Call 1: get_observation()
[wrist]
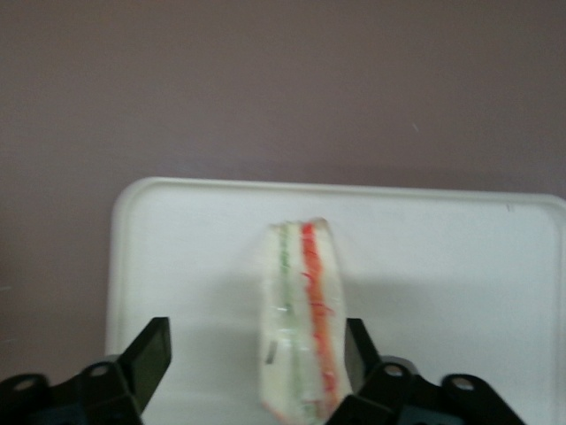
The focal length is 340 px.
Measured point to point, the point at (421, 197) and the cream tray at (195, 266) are eight inches apart.
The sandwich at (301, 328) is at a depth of ten inches.
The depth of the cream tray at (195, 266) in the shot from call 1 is eleven inches.
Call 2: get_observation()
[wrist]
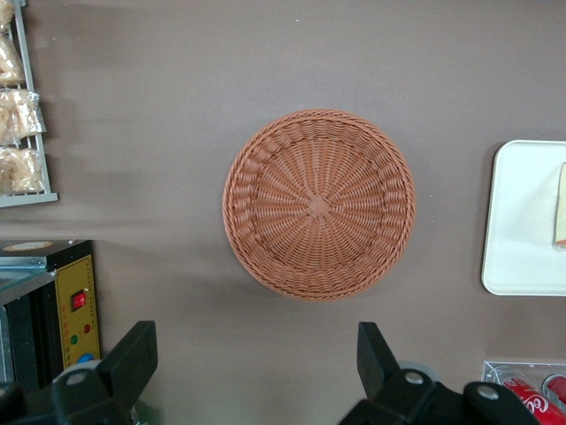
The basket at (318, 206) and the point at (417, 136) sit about eight inches from each other.
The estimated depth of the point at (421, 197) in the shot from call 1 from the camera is eleven inches.
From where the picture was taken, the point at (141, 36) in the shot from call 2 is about twenty-one inches away.
